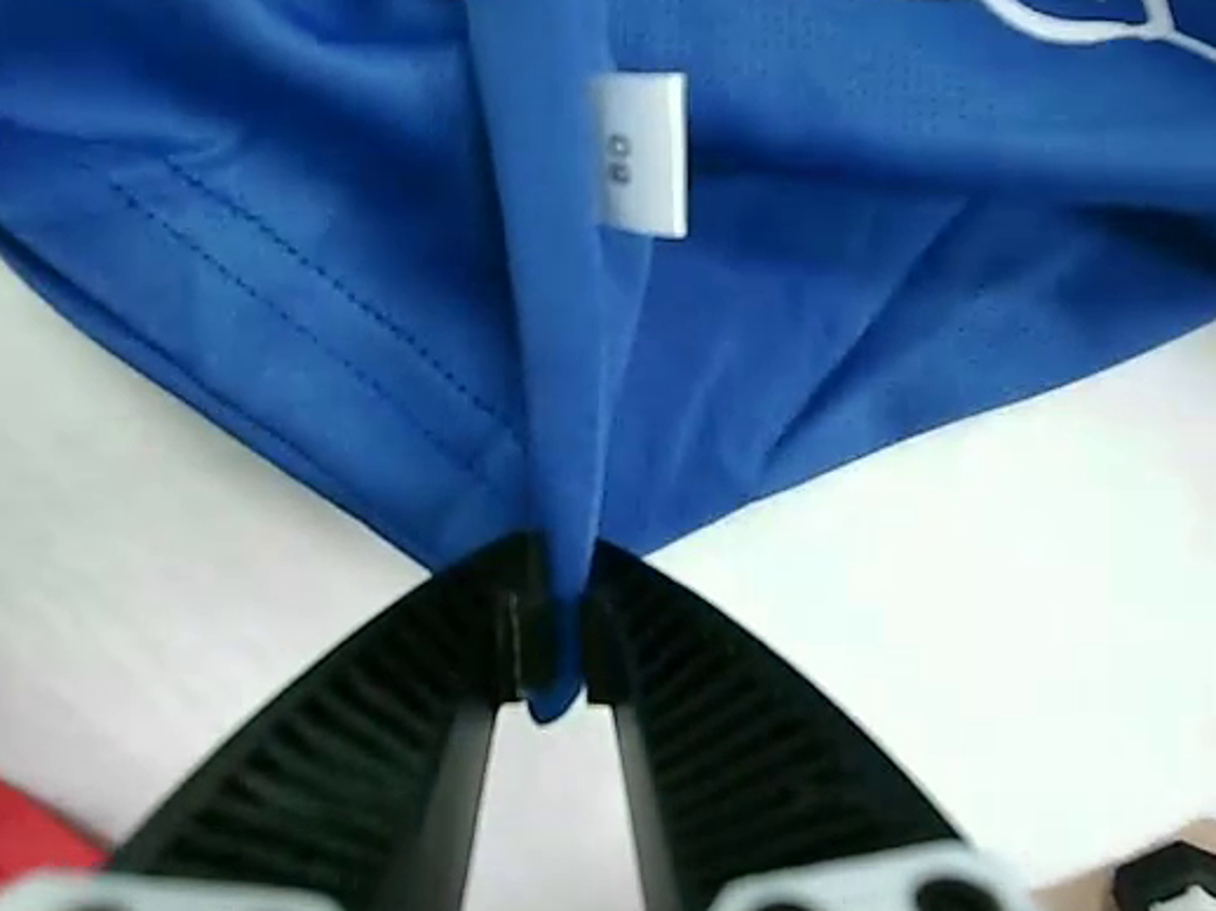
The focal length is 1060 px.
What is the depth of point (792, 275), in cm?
15.7
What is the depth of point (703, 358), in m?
0.16
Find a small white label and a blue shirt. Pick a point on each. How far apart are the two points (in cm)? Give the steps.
Small white label: pixel (642, 153), depth ≈ 13.9 cm
Blue shirt: pixel (806, 299), depth ≈ 15.7 cm
Gap in the image plane ≈ 3.0 cm
Depth gap = 15.7 - 13.9 = 1.8 cm
Total distance = sqrt(gap in the image plane^2 + depth gap^2) = sqrt(3.0^2 + 1.8^2) = 3.5 cm
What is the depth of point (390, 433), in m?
0.16
